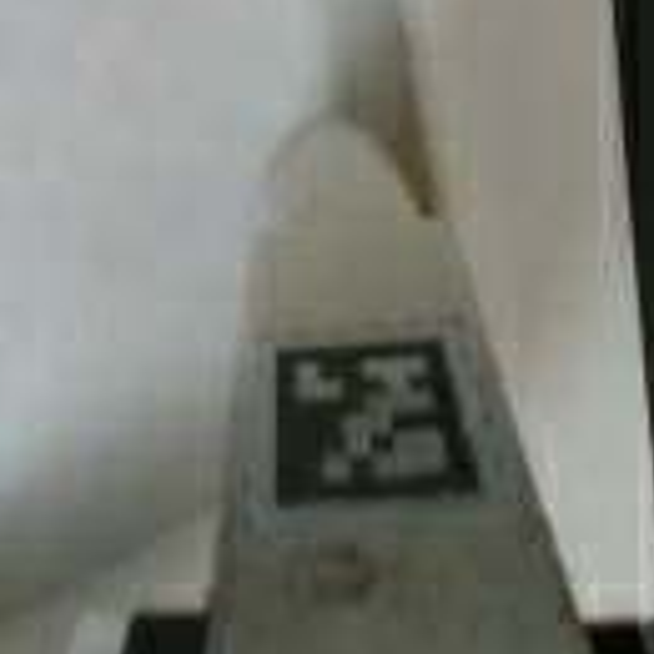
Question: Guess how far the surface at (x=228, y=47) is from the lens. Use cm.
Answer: 13.8 centimetres

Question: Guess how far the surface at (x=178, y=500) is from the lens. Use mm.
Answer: 156 millimetres

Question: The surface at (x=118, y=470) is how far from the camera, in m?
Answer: 0.154 metres

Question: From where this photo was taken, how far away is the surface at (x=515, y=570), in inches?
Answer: 2.6 inches

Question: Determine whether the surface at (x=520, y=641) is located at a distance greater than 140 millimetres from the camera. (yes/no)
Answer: no

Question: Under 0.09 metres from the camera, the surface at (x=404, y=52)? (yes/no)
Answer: no

